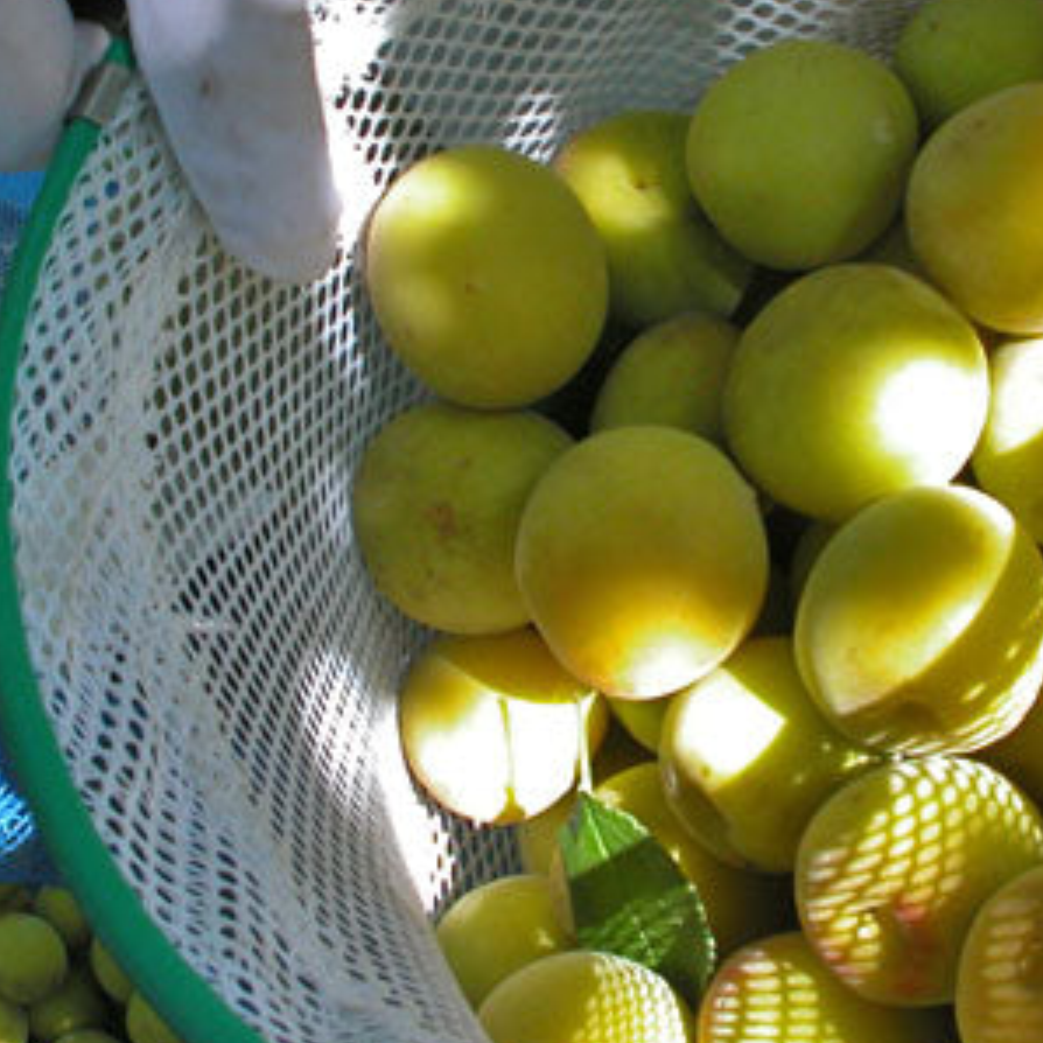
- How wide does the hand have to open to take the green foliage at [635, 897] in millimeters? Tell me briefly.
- Probably around 23 mm.
